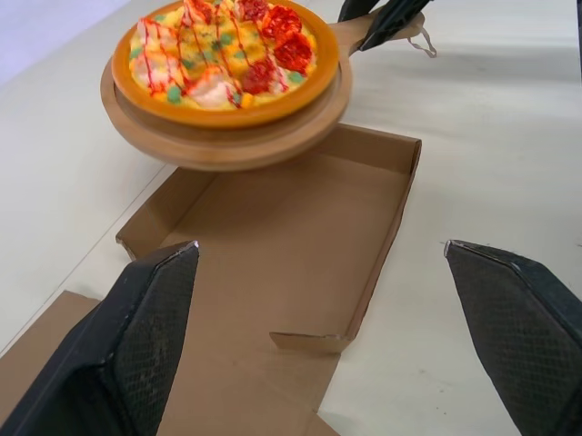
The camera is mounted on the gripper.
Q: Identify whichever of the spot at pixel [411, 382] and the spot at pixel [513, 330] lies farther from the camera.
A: the spot at pixel [411, 382]
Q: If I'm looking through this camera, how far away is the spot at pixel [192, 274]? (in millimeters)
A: 95 millimeters
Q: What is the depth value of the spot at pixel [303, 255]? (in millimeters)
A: 283 millimeters
